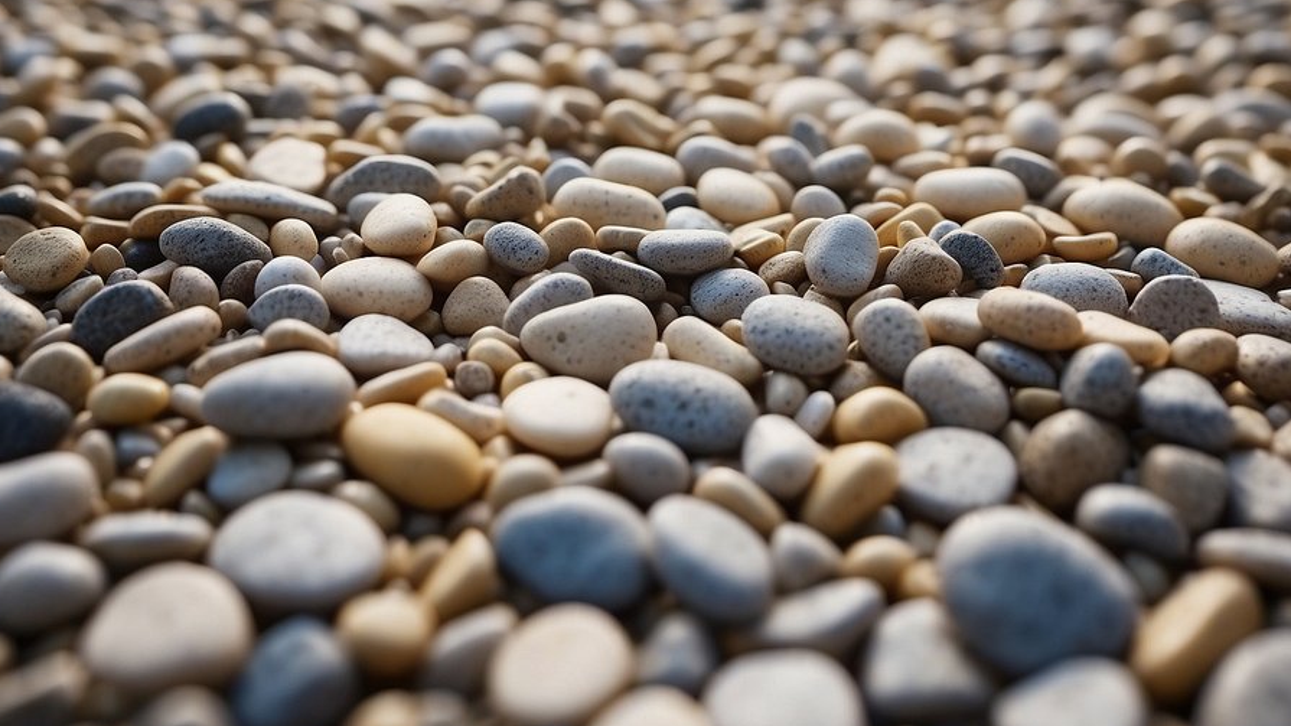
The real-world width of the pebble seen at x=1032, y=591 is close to 23 millimeters.
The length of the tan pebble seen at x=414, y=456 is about 25 millimeters.
